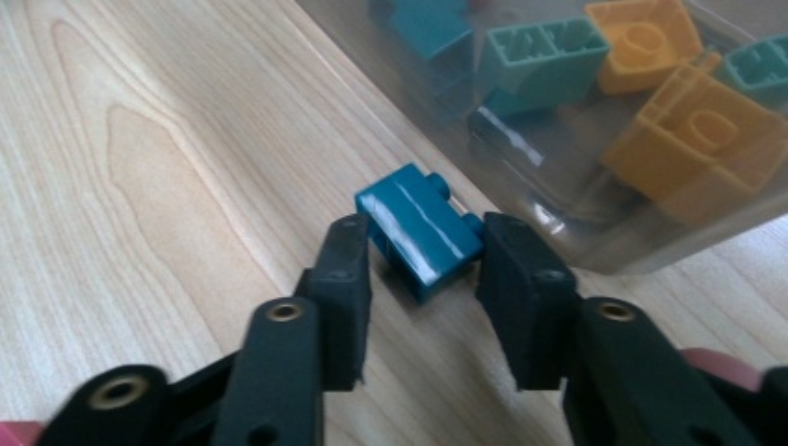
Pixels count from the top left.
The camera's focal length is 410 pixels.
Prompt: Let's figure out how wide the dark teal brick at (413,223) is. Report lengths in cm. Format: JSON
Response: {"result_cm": 1.9}

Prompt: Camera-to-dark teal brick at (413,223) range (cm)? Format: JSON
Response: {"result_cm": 9.2}

